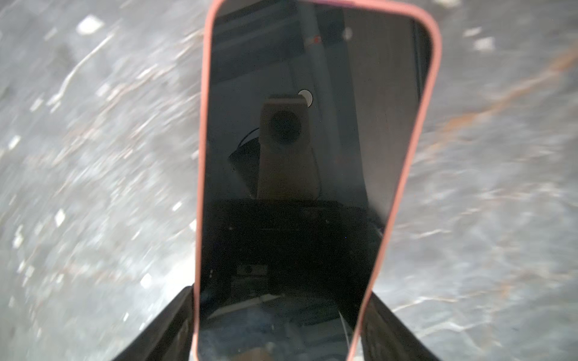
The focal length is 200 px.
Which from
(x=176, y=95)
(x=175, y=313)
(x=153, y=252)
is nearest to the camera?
(x=175, y=313)

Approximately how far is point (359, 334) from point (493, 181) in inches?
3.65

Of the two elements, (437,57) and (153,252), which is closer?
(437,57)

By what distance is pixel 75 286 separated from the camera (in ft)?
0.435

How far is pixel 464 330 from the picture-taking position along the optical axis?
115 mm

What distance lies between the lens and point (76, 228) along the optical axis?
0.403 ft

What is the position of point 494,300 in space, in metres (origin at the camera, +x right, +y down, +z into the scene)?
(0.118, 0.061, 0.109)

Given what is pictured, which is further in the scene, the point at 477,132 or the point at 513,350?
the point at 513,350

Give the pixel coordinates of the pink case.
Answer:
(202,140)

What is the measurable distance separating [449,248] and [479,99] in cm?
6.9

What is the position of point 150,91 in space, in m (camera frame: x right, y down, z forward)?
(-0.063, -0.042, 0.102)

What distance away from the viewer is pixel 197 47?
95 millimetres

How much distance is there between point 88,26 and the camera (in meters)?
0.097

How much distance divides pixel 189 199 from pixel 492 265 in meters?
0.164

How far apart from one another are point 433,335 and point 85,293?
0.716 ft

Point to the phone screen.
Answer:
(312,156)

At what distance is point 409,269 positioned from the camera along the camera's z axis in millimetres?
110

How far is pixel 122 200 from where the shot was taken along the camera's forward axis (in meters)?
0.116

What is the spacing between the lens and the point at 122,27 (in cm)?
9.6
